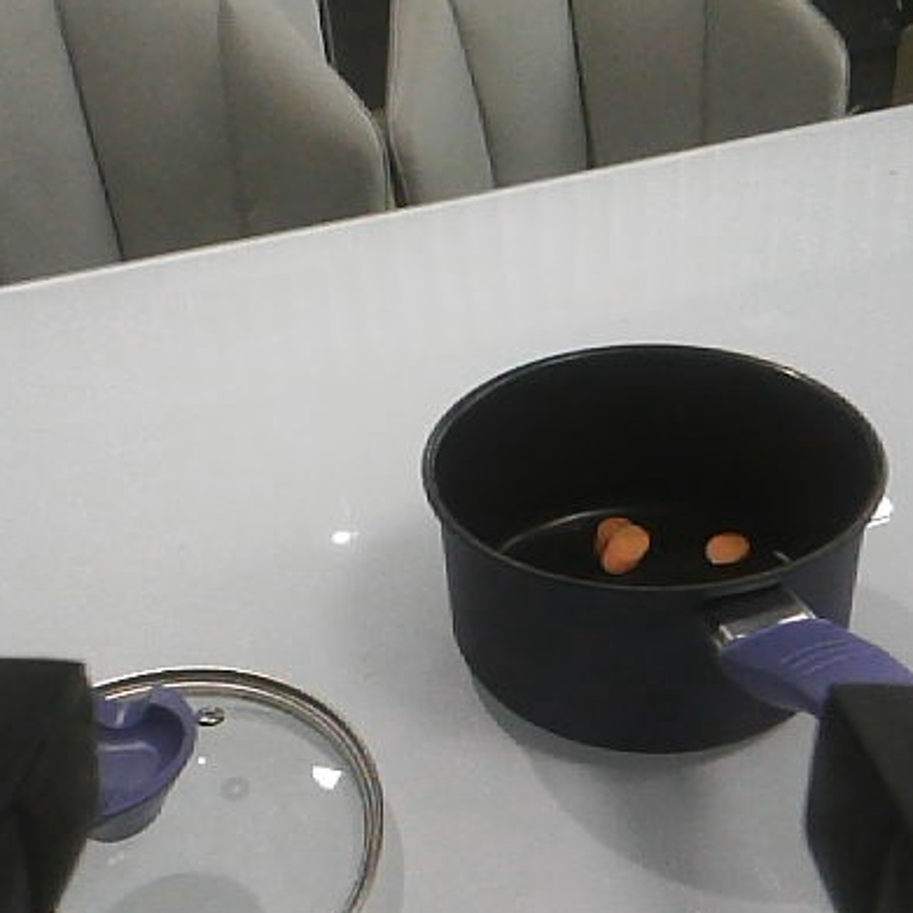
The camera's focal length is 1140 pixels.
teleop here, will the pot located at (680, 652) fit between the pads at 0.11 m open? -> nope
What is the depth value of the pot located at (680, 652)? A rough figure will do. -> I'd estimate 0.38 m.
